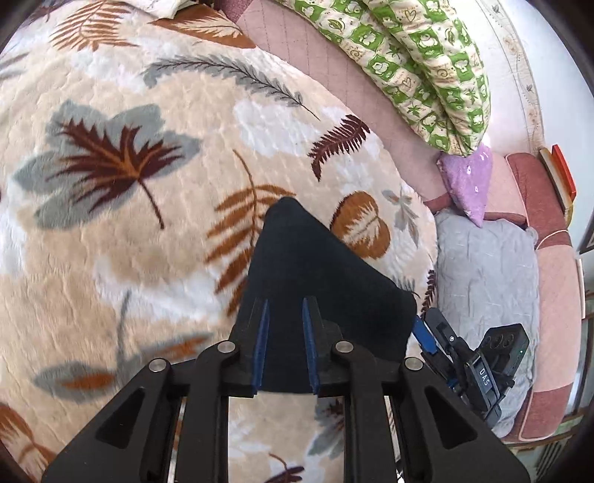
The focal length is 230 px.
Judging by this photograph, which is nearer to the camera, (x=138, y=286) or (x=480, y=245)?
(x=138, y=286)

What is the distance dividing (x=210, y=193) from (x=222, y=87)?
14.0 cm

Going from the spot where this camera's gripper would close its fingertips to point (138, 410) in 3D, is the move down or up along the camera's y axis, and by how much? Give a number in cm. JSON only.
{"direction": "down", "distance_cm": 2.0}

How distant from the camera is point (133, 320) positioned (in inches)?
5.06

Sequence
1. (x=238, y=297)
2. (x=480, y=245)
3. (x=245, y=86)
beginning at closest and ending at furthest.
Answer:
(x=238, y=297) → (x=245, y=86) → (x=480, y=245)

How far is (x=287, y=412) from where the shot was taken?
0.188m

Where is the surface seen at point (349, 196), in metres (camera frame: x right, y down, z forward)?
(0.093, -0.068, 0.316)

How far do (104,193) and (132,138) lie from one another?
0.055m

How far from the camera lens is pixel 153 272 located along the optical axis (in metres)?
0.146

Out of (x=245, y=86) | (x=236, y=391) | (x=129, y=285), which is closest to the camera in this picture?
(x=236, y=391)

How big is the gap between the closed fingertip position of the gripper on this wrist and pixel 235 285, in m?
0.071

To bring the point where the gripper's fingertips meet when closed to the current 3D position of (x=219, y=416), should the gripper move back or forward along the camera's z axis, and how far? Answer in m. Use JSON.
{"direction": "back", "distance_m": 0.081}

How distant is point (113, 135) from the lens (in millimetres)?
136

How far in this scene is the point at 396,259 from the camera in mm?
375

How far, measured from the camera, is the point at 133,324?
0.128 m

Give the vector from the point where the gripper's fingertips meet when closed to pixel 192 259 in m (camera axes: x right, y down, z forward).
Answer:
(-0.072, -0.022, 0.038)

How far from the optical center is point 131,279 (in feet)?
0.440

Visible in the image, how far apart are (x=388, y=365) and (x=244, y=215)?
170mm

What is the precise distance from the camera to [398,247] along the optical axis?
387 mm

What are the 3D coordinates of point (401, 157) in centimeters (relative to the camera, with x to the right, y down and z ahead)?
(26.2, -19.5, 44.4)

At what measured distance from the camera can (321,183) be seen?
0.282 m

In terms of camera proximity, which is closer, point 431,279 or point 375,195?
point 375,195

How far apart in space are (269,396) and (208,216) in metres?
0.174

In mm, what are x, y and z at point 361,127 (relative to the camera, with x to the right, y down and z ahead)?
(147, -223, 384)

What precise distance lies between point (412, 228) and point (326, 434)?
0.433 metres

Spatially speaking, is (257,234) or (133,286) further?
(257,234)

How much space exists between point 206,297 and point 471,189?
638 mm
